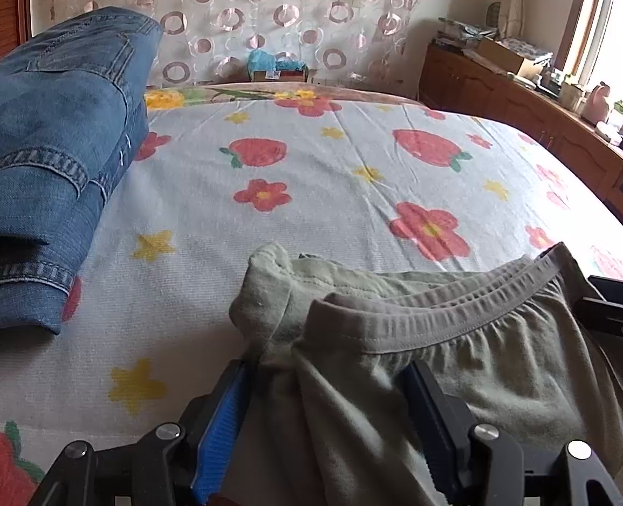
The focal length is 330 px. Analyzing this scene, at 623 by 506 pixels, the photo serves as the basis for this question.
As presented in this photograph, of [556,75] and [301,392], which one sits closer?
[301,392]

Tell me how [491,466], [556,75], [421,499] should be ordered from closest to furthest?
[491,466] → [421,499] → [556,75]

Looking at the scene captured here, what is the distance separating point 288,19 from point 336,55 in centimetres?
35.2

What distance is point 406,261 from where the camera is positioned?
172 millimetres

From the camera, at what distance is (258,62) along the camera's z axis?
5.034 ft

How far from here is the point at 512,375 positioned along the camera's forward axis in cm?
11.7

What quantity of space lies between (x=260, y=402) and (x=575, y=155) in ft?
4.861

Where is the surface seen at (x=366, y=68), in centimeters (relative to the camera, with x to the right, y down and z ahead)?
(30.7, -109.9, 173.8)

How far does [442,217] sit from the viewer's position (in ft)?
0.684

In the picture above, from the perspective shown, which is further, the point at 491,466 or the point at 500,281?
the point at 500,281

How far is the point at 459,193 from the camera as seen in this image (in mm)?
234

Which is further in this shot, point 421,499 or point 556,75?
point 556,75

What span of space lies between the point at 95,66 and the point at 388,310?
20.4 centimetres

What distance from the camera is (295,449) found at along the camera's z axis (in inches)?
3.73

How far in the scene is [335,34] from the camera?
5.192 ft

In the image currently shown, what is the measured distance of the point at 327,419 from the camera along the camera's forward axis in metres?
0.095

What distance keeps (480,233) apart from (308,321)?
151 mm

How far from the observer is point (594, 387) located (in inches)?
4.24

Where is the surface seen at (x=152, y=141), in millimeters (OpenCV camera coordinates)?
(-131, -95, 244)

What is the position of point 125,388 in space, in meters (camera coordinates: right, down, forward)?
(-0.073, 0.050, 0.107)

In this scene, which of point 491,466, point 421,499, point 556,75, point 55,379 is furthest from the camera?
point 556,75

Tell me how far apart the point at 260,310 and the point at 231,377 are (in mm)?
26

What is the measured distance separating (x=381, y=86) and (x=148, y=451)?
2114 millimetres
